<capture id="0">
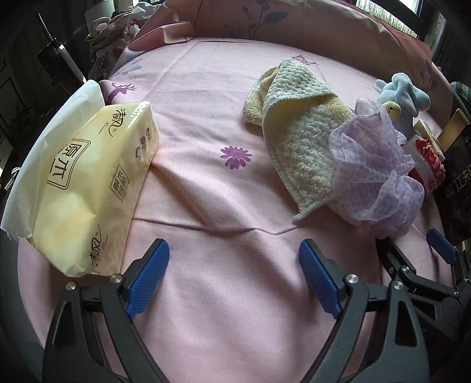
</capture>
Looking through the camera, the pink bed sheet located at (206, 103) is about 0.173 metres away.
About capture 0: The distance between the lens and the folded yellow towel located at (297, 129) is 0.122 metres.
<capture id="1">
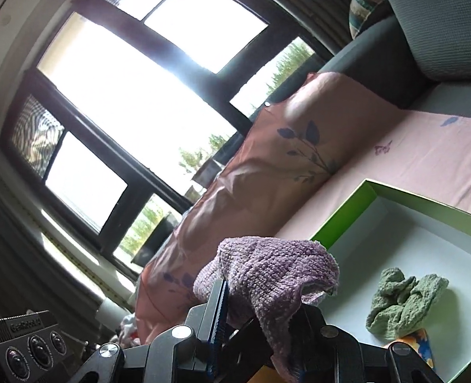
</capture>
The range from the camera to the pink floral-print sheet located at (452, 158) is 0.265 metres.
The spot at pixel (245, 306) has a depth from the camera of 0.091 metres.
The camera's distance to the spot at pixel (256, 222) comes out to 0.647 metres.
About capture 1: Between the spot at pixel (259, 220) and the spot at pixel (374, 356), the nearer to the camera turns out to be the spot at pixel (374, 356).
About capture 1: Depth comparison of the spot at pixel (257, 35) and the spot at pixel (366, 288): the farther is the spot at pixel (257, 35).
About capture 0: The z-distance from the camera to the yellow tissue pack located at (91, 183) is 0.072 metres.
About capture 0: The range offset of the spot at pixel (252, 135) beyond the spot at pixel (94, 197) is 0.083 metres.
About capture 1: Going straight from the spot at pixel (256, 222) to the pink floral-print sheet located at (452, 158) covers 0.493 metres.
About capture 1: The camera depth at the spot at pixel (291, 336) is 0.074 metres.
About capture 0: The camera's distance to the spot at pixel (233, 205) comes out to 0.112 metres.
